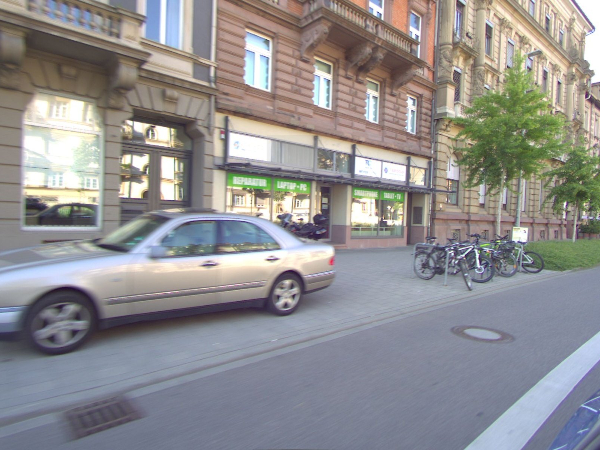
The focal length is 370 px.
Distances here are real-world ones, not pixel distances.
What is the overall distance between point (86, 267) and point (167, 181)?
968cm

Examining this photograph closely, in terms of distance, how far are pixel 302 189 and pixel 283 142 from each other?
1.81 m

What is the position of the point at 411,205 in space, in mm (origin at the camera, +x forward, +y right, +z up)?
(19047, 5707, 939)

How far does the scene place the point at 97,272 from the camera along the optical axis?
393 cm

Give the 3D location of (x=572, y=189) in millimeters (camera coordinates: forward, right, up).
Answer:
(20763, 15050, 1903)

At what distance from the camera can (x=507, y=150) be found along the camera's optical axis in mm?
13534

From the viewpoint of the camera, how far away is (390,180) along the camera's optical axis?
16540 mm

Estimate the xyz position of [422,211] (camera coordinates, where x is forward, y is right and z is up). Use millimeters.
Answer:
(18695, 6094, 633)

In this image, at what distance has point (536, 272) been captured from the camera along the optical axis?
10921 millimetres

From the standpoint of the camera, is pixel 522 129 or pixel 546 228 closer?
pixel 522 129

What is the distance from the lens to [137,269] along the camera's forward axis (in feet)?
13.7

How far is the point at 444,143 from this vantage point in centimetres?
1910

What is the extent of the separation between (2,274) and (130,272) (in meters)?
1.11

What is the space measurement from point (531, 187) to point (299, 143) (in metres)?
22.3

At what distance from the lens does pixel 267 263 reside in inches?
205

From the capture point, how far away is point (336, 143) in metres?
14.4

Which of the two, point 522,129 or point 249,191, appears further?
point 249,191

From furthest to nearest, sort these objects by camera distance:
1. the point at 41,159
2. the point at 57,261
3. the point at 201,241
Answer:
1. the point at 41,159
2. the point at 201,241
3. the point at 57,261

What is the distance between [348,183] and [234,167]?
566 cm

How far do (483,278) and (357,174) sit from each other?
6.92m

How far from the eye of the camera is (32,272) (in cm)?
356

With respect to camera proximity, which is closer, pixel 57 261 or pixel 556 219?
pixel 57 261

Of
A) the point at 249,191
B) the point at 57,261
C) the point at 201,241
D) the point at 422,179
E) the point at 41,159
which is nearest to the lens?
the point at 57,261
